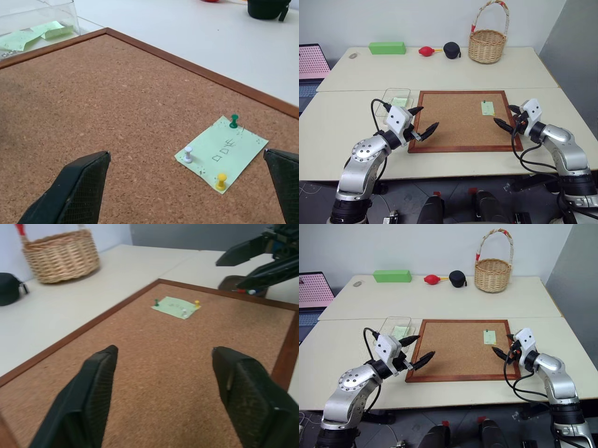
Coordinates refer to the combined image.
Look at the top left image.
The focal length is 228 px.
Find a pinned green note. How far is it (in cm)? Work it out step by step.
Location: (221, 153)
Edges: (201, 133), (243, 169)
Apparent size = sqrt((243 - 201)**2 + (169 - 133)**2) = 55 px
True size ~ 5.0 cm
Distance from the camera = focal length * true size / apparent size = 228 * 5.0 / 55 = 20.7 cm
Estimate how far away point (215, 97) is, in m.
0.26
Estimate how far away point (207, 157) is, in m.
0.19
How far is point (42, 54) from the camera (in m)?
0.32
